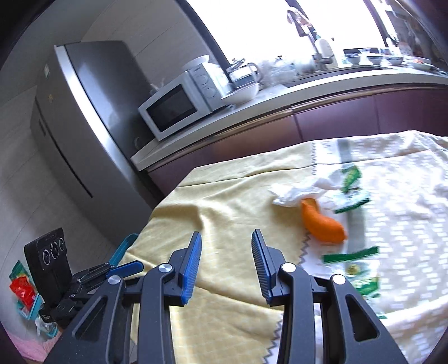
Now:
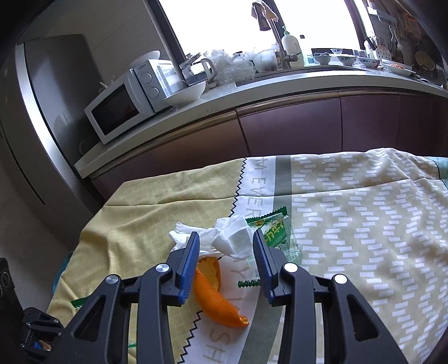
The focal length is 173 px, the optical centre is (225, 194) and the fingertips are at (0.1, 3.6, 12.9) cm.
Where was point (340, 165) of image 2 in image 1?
[382, 142]
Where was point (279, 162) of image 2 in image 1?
[340, 142]
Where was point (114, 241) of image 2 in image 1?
[205, 207]
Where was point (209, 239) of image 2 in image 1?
[306, 187]
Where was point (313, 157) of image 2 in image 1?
[362, 138]
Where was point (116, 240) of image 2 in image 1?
[207, 206]
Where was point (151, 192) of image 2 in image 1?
[232, 170]
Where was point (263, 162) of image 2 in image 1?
[328, 142]
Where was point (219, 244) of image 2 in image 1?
[321, 182]
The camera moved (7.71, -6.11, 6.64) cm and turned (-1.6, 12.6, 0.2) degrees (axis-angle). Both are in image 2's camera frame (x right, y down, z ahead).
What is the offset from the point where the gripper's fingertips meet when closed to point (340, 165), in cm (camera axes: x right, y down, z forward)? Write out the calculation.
Match in image 1: (382, 142)
Lens distortion: too large to triangulate
Depth by eye ~ 18.8 cm
Right of the camera ~ 15.1 cm
Down from the camera ~ -3.8 cm
From the fingertips = (right, down, depth) - fingertips = (15.1, -3.8, 18.8) - (0.1, 3.6, 12.9) = (15.0, -7.4, 5.9) cm
Between the fingers? no
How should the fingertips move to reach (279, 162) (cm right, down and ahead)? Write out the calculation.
Match in image 1: (340, 142)
Lens distortion: too large to triangulate
Depth by eye ~ 23.5 cm
Right of the camera ~ 7.7 cm
Down from the camera ~ -4.5 cm
From the fingertips = (right, down, depth) - fingertips = (7.7, -4.5, 23.5) - (0.1, 3.6, 12.9) = (7.6, -8.1, 10.6) cm
Between the fingers? no
